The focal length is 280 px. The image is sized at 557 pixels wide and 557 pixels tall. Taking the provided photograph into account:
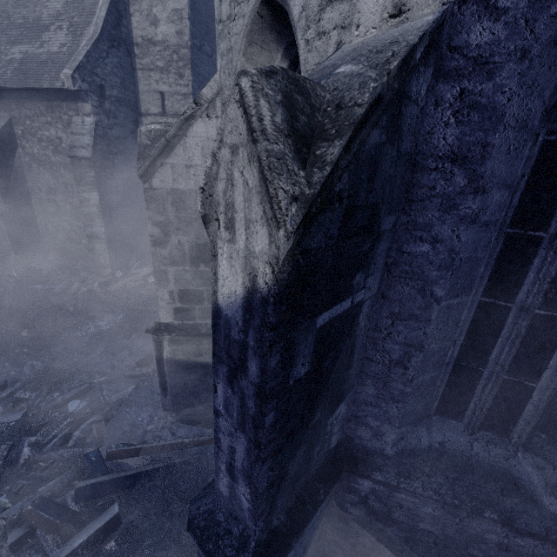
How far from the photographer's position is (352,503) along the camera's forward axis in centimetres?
296

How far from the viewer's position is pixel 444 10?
59.7 inches

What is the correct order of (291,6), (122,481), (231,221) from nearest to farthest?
(231,221) < (291,6) < (122,481)

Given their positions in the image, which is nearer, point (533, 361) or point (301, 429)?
point (301, 429)

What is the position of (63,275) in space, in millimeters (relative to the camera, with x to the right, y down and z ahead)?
(-8544, -121, 11047)

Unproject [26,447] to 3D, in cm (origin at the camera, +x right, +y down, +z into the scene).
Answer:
(-427, 287, 472)

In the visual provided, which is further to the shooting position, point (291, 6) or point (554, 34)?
point (291, 6)

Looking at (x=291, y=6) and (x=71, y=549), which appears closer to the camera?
(x=291, y=6)

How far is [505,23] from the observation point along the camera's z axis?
1513 millimetres

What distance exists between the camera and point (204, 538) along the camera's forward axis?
7.10ft

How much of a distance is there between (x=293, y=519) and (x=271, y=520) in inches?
10.0

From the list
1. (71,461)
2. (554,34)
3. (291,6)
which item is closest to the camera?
(554,34)

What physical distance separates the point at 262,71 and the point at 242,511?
271cm

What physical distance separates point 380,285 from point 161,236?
329cm

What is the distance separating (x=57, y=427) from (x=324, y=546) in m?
5.00

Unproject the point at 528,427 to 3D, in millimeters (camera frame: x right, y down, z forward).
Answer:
(2236, 1334, 2488)

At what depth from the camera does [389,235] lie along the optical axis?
6.58ft

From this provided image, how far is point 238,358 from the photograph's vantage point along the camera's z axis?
62.3 inches

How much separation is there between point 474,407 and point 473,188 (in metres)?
2.07

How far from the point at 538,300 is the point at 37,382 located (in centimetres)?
867

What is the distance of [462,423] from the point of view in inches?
108

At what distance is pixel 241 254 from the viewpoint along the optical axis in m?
1.35

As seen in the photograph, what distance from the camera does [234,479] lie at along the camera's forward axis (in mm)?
2002
